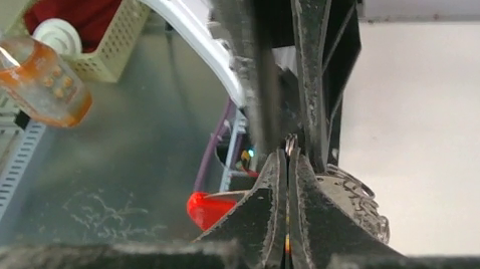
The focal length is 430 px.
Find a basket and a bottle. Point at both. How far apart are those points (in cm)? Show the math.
Basket: pixel (98, 66), depth ≈ 72.3 cm
Bottle: pixel (27, 69), depth ≈ 61.1 cm
Gap across the image ≈ 5.5 cm
Depth gap = 72.3 − 61.1 = 11.2 cm
Distance = √(gap across the image² + depth gap²) = √(5.5² + 11.2²) = 12.5 cm
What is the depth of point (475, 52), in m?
0.69
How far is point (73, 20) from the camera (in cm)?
79.6
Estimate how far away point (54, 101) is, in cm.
66.2
